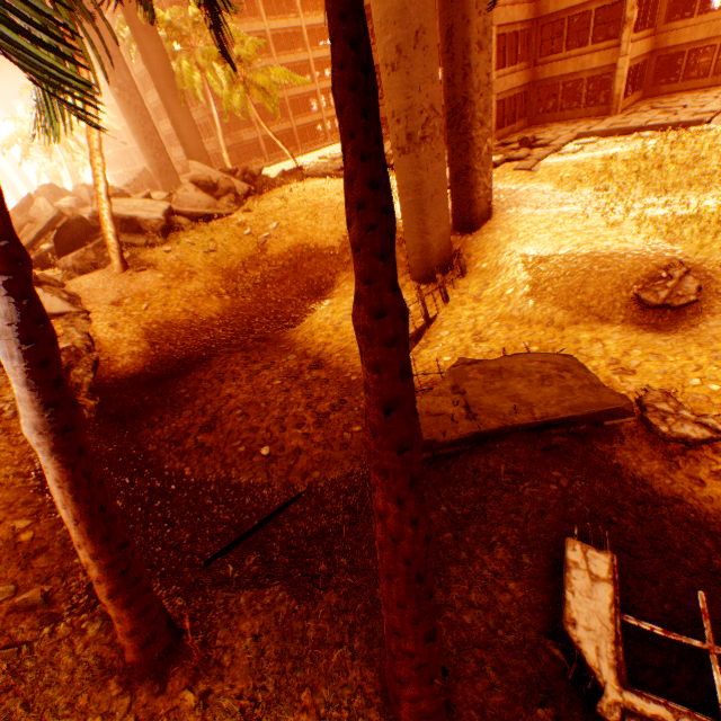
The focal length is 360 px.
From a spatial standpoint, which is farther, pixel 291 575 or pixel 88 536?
pixel 291 575

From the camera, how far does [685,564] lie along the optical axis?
4.36 meters

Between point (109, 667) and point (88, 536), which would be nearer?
point (88, 536)

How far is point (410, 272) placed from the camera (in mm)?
13516

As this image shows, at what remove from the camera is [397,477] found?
2.52 m

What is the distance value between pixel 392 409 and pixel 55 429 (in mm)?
2989

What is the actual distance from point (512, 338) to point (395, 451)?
8153 millimetres

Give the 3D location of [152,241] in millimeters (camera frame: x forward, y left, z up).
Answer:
(14195, 8184, 4680)

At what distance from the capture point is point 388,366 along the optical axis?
2527 mm

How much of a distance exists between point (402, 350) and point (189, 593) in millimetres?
4793

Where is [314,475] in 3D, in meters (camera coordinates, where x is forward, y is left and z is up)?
(6.85, 0.87, -2.19)

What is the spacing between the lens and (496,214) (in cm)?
1461

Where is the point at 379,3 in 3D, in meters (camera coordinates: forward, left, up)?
(9.11, -0.47, 9.01)

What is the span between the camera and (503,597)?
3.99 meters

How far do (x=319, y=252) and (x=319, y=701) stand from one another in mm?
14504

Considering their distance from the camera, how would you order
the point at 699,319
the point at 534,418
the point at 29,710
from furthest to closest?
1. the point at 699,319
2. the point at 534,418
3. the point at 29,710

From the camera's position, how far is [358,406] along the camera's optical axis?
8.61 metres

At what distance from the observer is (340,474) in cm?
674

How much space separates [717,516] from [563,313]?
570cm

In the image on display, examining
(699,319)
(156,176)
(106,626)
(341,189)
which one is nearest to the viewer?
(106,626)

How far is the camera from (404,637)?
9.04ft

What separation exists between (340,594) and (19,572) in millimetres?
4679
